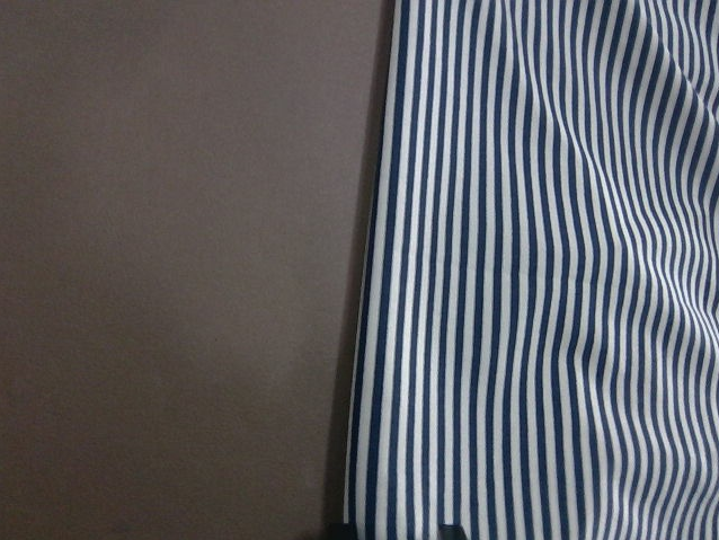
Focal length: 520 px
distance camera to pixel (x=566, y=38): 22.1cm
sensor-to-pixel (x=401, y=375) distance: 16.7cm
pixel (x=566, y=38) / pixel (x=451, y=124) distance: 7.6cm
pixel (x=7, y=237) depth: 13.6cm
